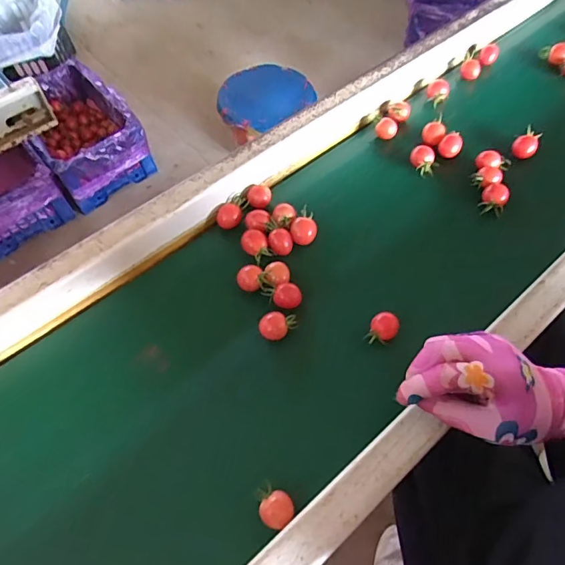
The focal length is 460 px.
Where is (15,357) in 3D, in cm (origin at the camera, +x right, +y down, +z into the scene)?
(-27.4, 7.7, 47.7)

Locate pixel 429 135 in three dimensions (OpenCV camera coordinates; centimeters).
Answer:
(19.0, -19.1, 60.2)

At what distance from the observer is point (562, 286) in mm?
438

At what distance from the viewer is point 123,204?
1318 millimetres

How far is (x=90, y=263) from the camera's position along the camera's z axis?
1.553ft

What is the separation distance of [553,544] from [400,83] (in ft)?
1.847

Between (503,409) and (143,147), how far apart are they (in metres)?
1.138

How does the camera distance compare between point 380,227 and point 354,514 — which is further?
point 380,227

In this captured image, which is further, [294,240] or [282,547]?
[294,240]

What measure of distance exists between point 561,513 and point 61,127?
1450mm

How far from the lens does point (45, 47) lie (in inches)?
55.02

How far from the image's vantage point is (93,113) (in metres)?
1.399

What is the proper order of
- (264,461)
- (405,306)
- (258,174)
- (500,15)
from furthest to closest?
(500,15) → (405,306) → (258,174) → (264,461)

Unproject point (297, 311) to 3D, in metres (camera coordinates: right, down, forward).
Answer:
(0.016, 0.031, 0.502)

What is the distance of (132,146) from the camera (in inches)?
47.14

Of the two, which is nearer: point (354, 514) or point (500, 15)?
point (354, 514)

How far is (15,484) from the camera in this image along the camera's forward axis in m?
0.434

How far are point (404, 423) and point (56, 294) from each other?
0.354 meters

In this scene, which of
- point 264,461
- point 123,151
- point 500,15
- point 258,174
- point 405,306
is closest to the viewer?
point 264,461

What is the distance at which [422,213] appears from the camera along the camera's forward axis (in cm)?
57.5

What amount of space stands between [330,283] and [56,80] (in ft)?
3.991

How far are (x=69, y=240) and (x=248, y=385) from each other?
0.941 meters

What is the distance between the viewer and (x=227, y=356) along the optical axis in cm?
49.4
